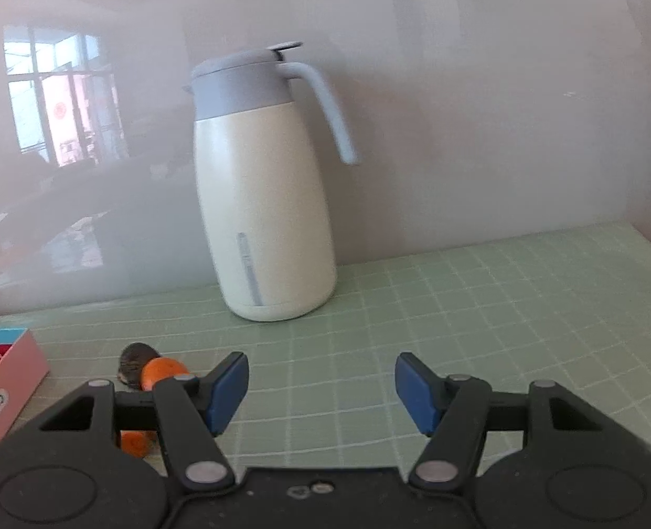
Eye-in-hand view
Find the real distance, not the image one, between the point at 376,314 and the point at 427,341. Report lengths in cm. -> approx. 6.9cm
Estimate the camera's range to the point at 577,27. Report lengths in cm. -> approx. 39.3cm
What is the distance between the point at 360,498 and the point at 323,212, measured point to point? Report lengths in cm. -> approx. 36.4cm
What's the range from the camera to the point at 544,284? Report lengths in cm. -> approx. 39.2cm
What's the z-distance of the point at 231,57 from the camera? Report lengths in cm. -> approx. 31.7cm
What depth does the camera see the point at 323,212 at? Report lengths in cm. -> approx. 40.4cm
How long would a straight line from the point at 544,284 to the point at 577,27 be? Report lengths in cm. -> approx. 37.8cm
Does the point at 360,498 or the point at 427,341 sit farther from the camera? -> the point at 427,341
